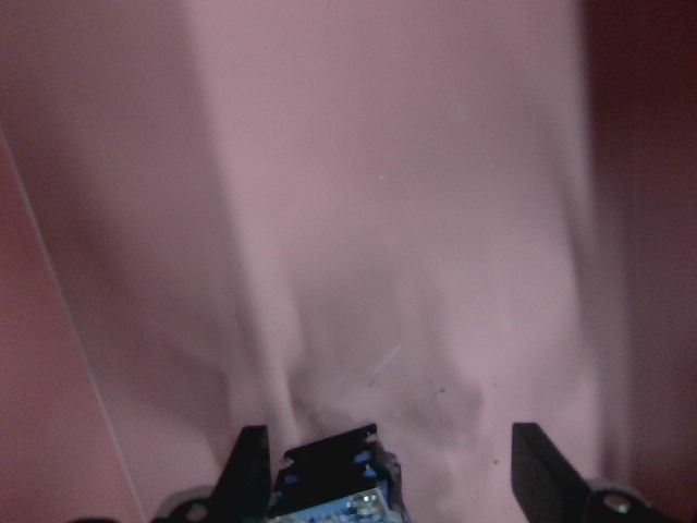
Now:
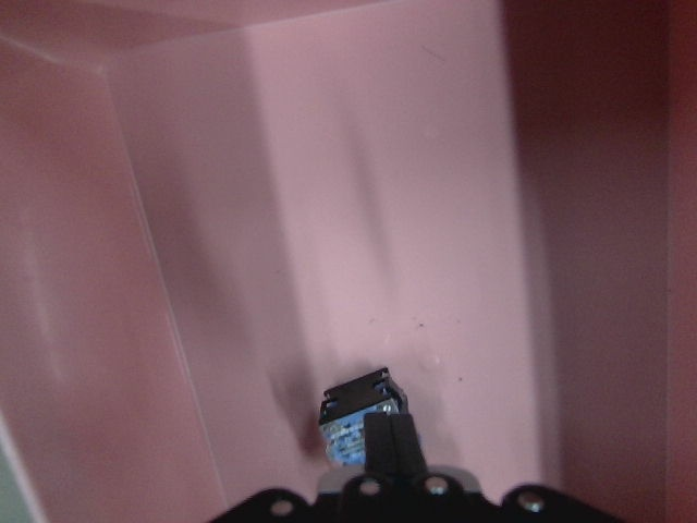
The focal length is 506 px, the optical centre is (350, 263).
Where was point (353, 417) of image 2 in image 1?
[318, 511]
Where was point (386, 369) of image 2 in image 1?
[373, 428]
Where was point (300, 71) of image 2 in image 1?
[239, 0]
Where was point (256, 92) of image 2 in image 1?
[175, 33]
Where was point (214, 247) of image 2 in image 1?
[127, 261]
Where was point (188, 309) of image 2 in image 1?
[98, 346]
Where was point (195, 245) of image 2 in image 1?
[101, 258]
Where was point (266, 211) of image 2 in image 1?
[198, 211]
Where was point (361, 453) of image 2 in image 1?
out of view
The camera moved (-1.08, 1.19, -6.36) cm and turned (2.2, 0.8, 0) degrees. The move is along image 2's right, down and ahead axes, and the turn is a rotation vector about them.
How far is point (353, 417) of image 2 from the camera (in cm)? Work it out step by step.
Match in image 1: (318, 511)
Lens distortion: small
With the camera's turn undone = (318, 511) rotated by (-2.2, -0.8, 0) degrees = (310, 536)
Shift in y = 536 - 417 = 119 px
Pixels from centre = 536 - 263 = 273 px
Depth = (focal length * move down - pixels from centre * move ahead) / shift = (506 * 1.19 - 273 * (-6.36)) / 119 = (602.14 - (-1736.28)) / 119 = 2338.42 / 119 = 19.7 cm
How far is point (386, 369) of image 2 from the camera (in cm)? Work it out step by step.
Match in image 1: (373, 428)
Lens distortion: small
With the camera's turn undone = (373, 428) rotated by (-2.2, -0.8, 0) degrees = (366, 450)
Shift in y = 450 - 369 = 81 px
Pixels from centre = 450 - 263 = 187 px
Depth = (focal length * move down - pixels from centre * move ahead) / shift = (506 * 1.19 - 187 * (-6.36)) / 81 = (602.14 - (-1189.32)) / 81 = 1791.46 / 81 = 22.1 cm
